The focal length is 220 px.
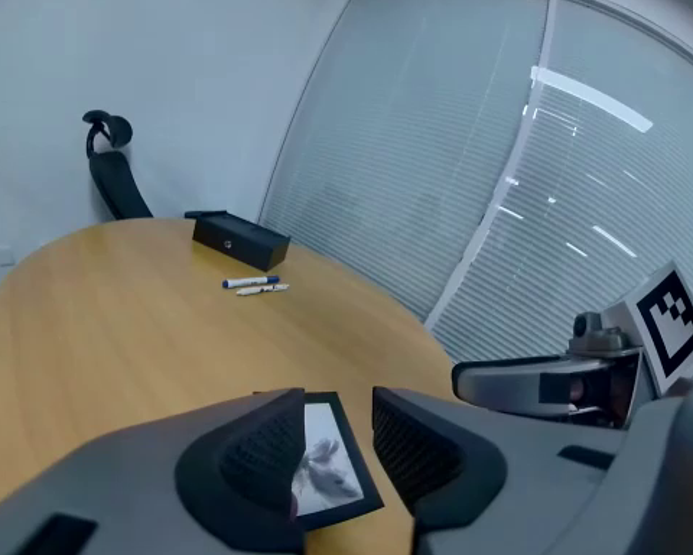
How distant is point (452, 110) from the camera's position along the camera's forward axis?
73.7cm

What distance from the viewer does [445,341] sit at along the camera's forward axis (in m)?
0.819

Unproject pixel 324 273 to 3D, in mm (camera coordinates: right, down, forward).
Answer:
(-79, -13, 763)

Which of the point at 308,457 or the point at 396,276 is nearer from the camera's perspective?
the point at 308,457

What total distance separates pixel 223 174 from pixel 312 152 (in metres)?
0.632

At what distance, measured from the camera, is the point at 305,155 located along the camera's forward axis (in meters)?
1.157

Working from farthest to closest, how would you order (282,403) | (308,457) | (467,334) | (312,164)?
(312,164)
(467,334)
(308,457)
(282,403)

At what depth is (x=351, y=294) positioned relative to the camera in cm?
69.3

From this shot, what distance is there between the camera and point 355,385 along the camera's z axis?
0.336 m

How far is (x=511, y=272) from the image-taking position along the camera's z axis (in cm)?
68.6

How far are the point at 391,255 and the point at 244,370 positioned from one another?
779 mm

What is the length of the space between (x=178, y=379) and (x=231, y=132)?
1495 mm

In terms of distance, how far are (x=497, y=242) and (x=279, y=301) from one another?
2.506 ft

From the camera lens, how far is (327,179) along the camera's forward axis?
109.2cm

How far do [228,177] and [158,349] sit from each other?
141.2 cm

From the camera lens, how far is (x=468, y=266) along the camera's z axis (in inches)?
30.26

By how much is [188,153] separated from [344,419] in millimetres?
1526

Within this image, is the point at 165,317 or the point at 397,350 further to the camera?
the point at 397,350

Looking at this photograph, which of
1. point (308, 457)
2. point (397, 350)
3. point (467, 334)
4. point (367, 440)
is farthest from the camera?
point (467, 334)

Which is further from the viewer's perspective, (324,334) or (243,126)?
(243,126)

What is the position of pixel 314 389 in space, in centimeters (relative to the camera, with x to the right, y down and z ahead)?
(-4.7, 16.4, 29.6)

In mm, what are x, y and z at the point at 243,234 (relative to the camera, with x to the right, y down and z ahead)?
(-285, -119, 566)

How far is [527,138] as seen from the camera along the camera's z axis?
0.598 m
